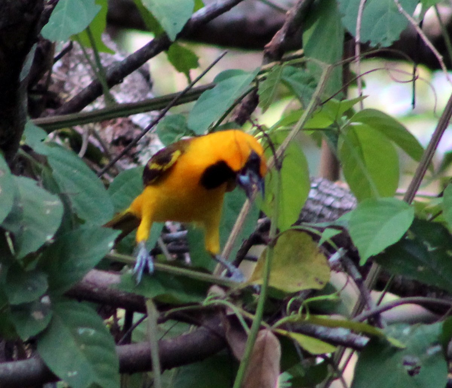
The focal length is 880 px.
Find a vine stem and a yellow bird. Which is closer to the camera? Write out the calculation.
Vine stem: pixel (281, 151), depth ≈ 62.0 cm
Yellow bird: pixel (192, 187), depth ≈ 79.0 cm
Comparison: 62.0 < 79.0
Closer to the camera: vine stem
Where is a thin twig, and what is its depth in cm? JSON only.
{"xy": [159, 116], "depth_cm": 75.0}
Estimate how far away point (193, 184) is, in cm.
78.8
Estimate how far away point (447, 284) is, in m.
0.61
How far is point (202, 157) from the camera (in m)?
0.77
